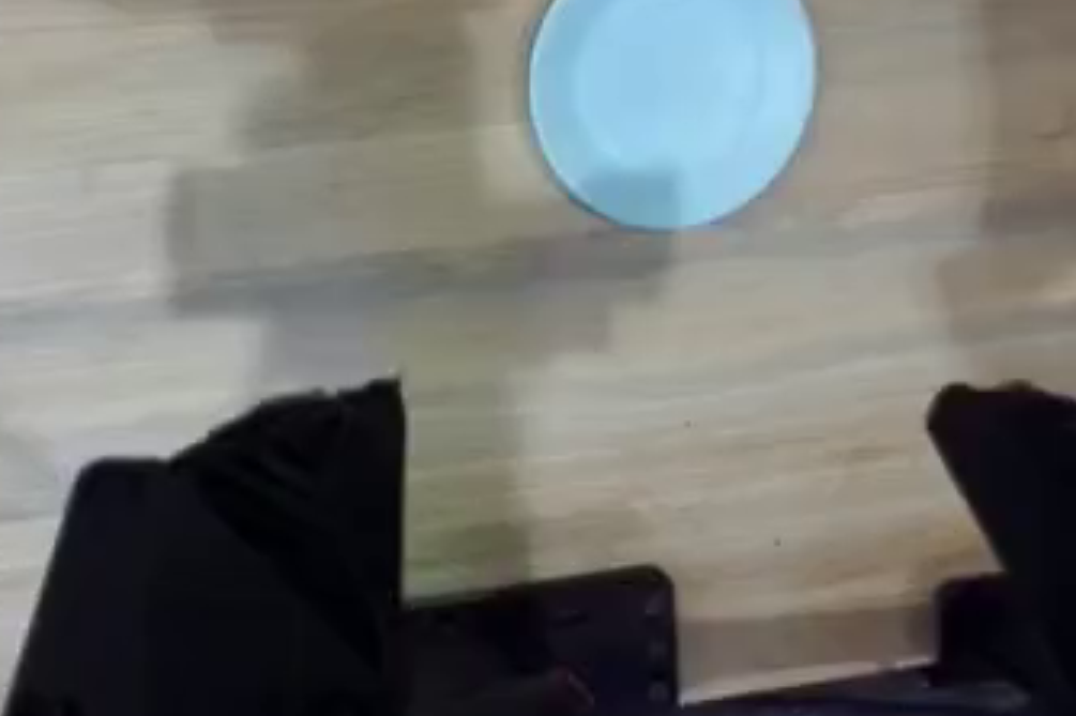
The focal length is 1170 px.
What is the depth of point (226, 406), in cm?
47.2
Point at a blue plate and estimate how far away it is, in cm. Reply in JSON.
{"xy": [676, 75], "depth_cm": 45.9}
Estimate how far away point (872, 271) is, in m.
0.494
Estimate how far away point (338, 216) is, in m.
0.459
